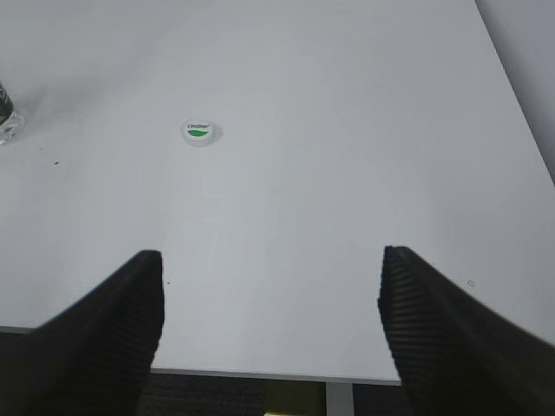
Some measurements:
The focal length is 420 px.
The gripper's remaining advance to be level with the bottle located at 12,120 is 13.7 inches.
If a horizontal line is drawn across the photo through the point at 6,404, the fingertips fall above it.
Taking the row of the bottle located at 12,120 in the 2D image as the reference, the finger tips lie below it.
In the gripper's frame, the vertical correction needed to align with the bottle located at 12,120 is 1.8 inches down.
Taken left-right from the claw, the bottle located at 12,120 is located 10.6 inches to the left.
